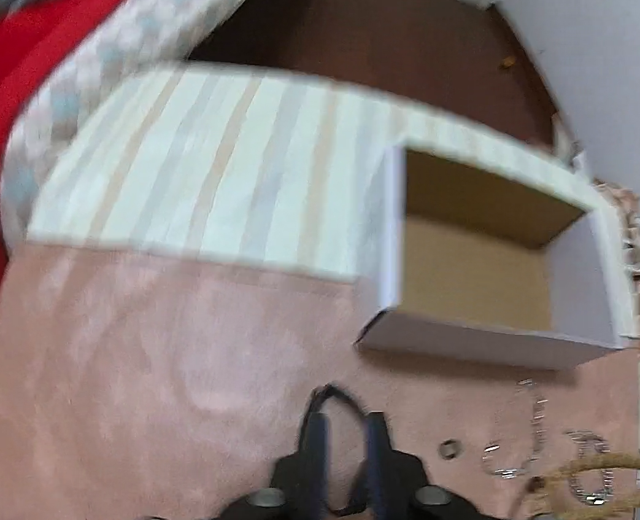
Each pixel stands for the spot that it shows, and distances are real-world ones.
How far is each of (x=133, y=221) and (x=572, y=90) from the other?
151.9cm

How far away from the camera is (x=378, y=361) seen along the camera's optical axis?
0.740 feet

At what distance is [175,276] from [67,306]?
81 millimetres

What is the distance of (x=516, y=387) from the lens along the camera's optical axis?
0.232m

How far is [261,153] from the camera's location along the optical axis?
0.955 ft

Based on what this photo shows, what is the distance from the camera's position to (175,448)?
18.3 cm

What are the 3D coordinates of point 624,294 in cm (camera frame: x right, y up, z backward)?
(31.2, -2.0, -29.4)

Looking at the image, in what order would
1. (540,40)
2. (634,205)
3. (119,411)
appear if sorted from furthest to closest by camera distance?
1. (540,40)
2. (634,205)
3. (119,411)

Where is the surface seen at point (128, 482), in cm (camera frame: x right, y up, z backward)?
(-11.4, -12.2, -16.8)

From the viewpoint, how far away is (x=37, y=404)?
0.581ft

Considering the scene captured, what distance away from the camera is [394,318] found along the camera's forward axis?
0.180 meters

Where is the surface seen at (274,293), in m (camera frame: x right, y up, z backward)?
(-0.029, -0.021, -0.237)

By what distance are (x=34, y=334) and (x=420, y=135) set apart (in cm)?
35.4

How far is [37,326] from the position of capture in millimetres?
200

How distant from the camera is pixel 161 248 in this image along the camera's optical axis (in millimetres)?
240

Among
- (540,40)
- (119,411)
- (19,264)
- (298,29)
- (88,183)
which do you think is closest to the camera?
(119,411)

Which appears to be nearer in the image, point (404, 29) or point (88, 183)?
point (88, 183)

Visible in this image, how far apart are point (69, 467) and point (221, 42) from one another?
1.293 meters

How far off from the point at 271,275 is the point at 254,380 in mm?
68

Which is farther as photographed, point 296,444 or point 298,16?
point 298,16

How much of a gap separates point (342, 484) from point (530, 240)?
0.804ft

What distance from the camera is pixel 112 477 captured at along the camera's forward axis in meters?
0.167

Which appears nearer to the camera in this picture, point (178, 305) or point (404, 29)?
point (178, 305)
